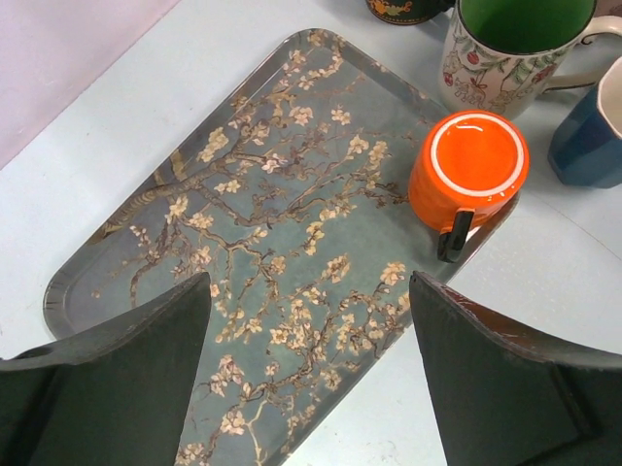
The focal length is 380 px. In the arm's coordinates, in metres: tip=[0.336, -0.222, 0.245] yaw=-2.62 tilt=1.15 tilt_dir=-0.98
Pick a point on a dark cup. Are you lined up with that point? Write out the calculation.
Dark cup: pixel (404, 18)
Spot straight below the gripper: (353, 314)
Error right in the image ≈ 0.070 m
Error up in the image ≈ 0.319 m
Image right, in the arm's axes = (cos(yaw), sin(yaw)) = (cos(-2.62), sin(-2.62)) = (-0.867, -0.498)
Image up, in the arm's axes = (-sin(yaw), cos(yaw)) = (0.498, -0.867)
Move = error right × image right + error up × image up = 0.070 × (-0.867, -0.498) + 0.319 × (0.498, -0.867) = (0.098, -0.311) m
Target = tip + move = (0.336, -0.222) + (0.098, -0.311) = (0.434, -0.533) m
Distance to move = √(0.098² + (-0.311)²) = 0.326 m
Lined up (within 0.02 m)? 0.326 ≥ 0.02, so no
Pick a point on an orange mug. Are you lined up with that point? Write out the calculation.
Orange mug: pixel (471, 165)
Spot straight below the gripper: (353, 314)
Error right in the image ≈ 0.103 m
Error up in the image ≈ 0.108 m
Image right, in the arm's axes = (cos(yaw), sin(yaw)) = (cos(-2.62), sin(-2.62)) = (-0.867, -0.498)
Image up, in the arm's axes = (-sin(yaw), cos(yaw)) = (0.498, -0.867)
Move = error right × image right + error up × image up = 0.103 × (-0.867, -0.498) + 0.108 × (0.498, -0.867) = (-0.036, -0.145) m
Target = tip + move = (0.336, -0.222) + (-0.036, -0.145) = (0.300, -0.367) m
Distance to move = √((-0.036)² + (-0.145)²) = 0.149 m
Lined up (within 0.02 m)? 0.149 ≥ 0.02, so no
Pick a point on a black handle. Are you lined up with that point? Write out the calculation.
Black handle: pixel (452, 242)
Spot straight below the gripper: (353, 314)
Error right in the image ≈ 0.087 m
Error up in the image ≈ 0.054 m
Image right, in the arm's axes = (cos(yaw), sin(yaw)) = (cos(-2.62), sin(-2.62)) = (-0.867, -0.498)
Image up, in the arm's axes = (-sin(yaw), cos(yaw)) = (0.498, -0.867)
Move = error right × image right + error up × image up = 0.087 × (-0.867, -0.498) + 0.054 × (0.498, -0.867) = (-0.049, -0.090) m
Target = tip + move = (0.336, -0.222) + (-0.049, -0.090) = (0.287, -0.312) m
Distance to move = √((-0.049)² + (-0.090)²) = 0.102 m
Lined up (within 0.02 m)? 0.102 ≥ 0.02, so no
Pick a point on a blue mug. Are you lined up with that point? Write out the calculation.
Blue mug: pixel (586, 145)
Spot straight below the gripper: (353, 314)
Error right in the image ≈ 0.193 m
Error up in the image ≈ 0.121 m
Image right, in the arm's axes = (cos(yaw), sin(yaw)) = (cos(-2.62), sin(-2.62)) = (-0.867, -0.498)
Image up, in the arm's axes = (-sin(yaw), cos(yaw)) = (0.498, -0.867)
Move = error right × image right + error up × image up = 0.193 × (-0.867, -0.498) + 0.121 × (0.498, -0.867) = (-0.107, -0.201) m
Target = tip + move = (0.336, -0.222) + (-0.107, -0.201) = (0.229, -0.423) m
Distance to move = √((-0.107)² + (-0.201)²) = 0.228 m
Lined up (within 0.02 m)? 0.228 ≥ 0.02, so no
